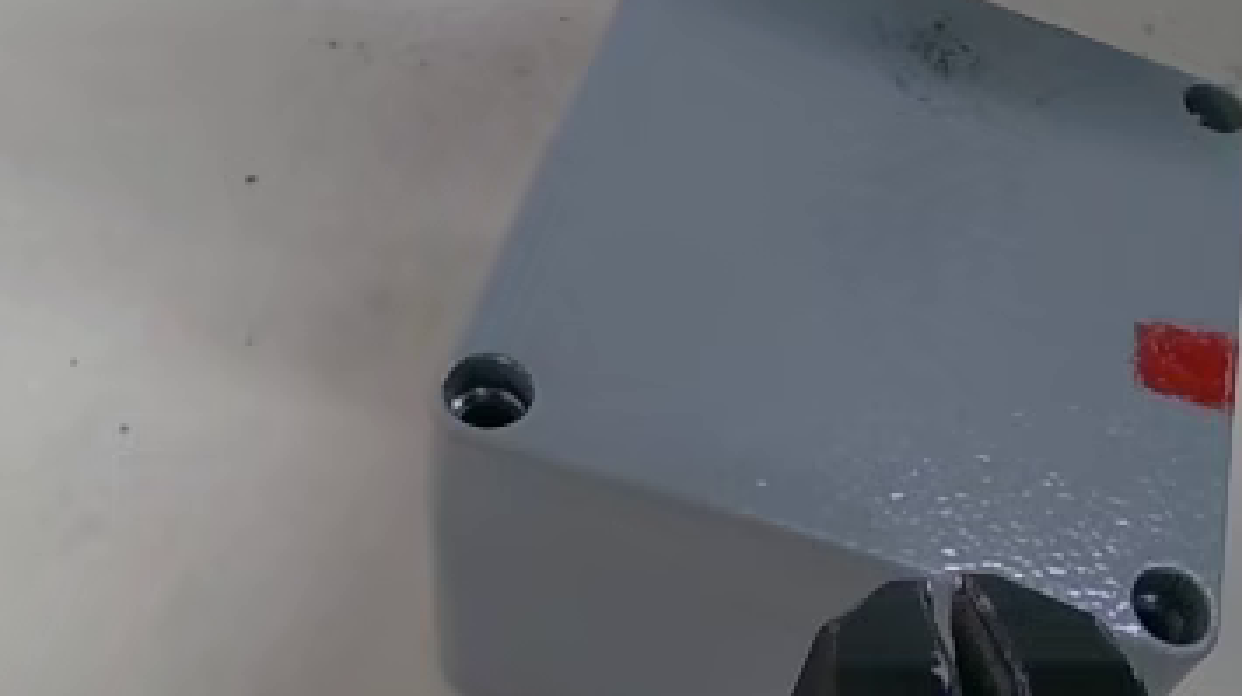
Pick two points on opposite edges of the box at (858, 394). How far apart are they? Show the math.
Actual span ≈ 6.9 cm
Edge pixels: (498, 268), (1221, 521)
Span in pixels = √((1221 - 498)² + (521 - 268)²) = 766 px
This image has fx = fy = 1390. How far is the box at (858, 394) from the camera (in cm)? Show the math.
Depth = focal length · actual span / span in pixels = 1390 · 6.9 / 766 = 12.5 cm
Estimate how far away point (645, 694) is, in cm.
14.6
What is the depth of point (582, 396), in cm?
11.8
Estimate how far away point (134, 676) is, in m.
0.147
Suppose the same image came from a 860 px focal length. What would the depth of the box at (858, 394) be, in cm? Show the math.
Depth = focal length · actual span / span in pixels = 860 · 6.9 / 766 = 7.7 cm
